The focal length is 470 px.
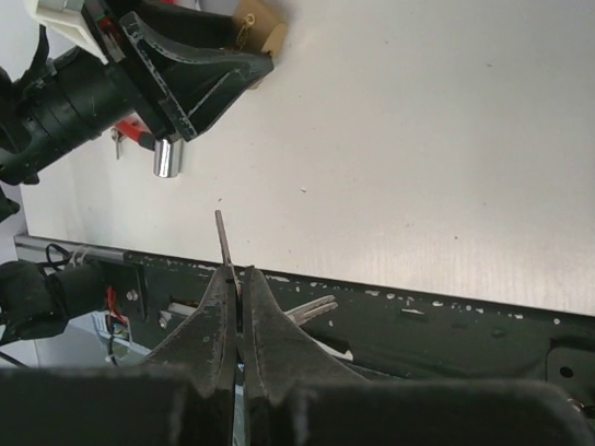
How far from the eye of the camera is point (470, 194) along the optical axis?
29.6 cm

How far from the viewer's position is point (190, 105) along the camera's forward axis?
32.1 centimetres

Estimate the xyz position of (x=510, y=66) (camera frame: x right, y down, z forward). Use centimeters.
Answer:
(11.5, -8.6, 26.9)

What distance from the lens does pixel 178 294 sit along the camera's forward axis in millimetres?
502

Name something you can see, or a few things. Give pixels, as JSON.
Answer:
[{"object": "key", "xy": [220, 238]}]

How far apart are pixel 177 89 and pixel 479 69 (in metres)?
0.18

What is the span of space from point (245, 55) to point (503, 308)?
23.5 cm

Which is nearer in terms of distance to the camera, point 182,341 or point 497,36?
point 182,341

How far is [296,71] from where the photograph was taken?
1.162 feet

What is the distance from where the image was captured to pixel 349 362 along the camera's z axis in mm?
372

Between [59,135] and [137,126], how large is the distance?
0.20 m

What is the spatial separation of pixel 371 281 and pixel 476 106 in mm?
138

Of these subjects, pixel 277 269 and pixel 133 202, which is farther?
pixel 133 202

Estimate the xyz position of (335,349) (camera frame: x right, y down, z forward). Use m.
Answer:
(0.028, 0.099, 0.376)

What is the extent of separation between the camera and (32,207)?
2.352 feet

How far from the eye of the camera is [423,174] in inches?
12.26

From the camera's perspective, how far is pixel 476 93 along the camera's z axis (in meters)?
0.28

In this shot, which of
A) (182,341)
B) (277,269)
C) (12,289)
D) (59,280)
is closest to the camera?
(182,341)
